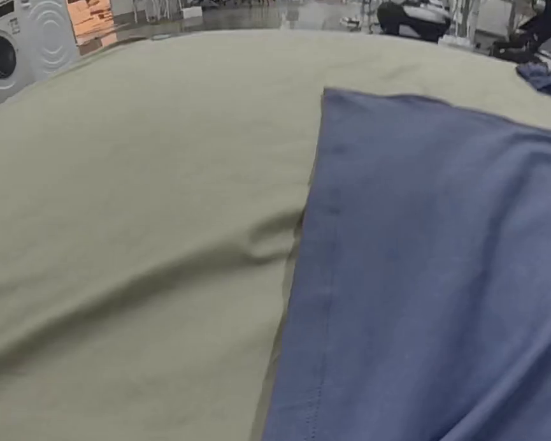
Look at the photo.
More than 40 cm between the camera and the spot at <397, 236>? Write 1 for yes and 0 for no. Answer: 0
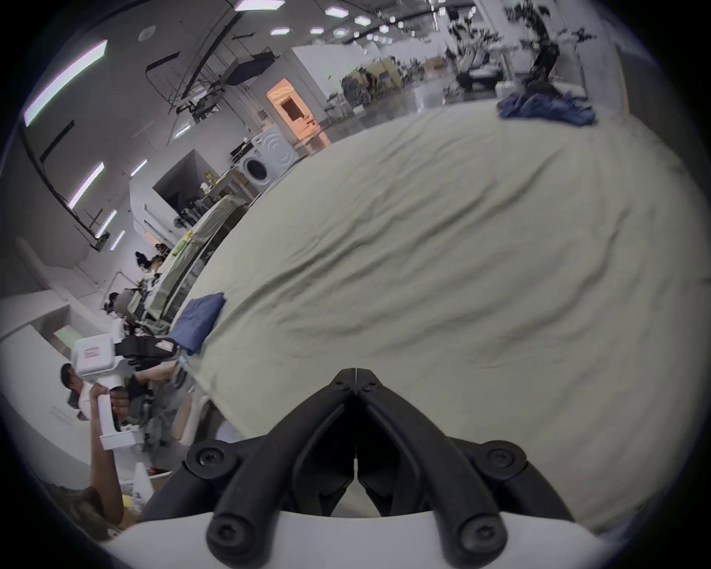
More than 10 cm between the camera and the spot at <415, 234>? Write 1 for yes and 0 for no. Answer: 1
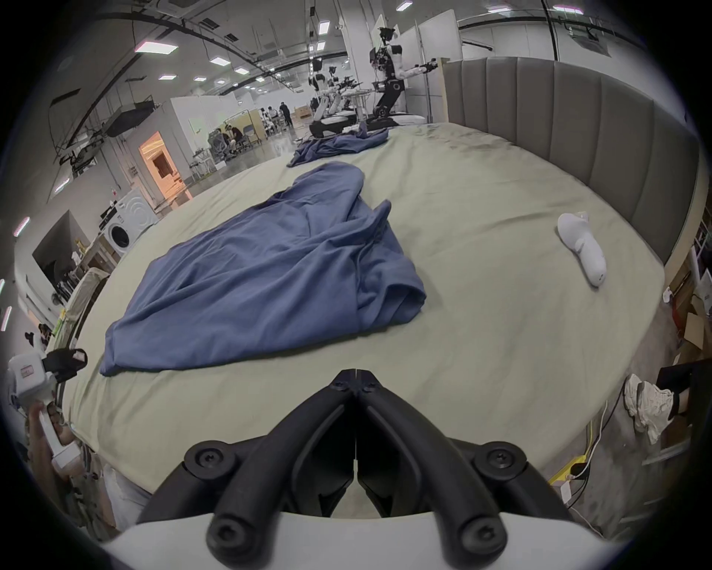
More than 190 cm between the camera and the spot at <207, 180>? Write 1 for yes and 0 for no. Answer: 1
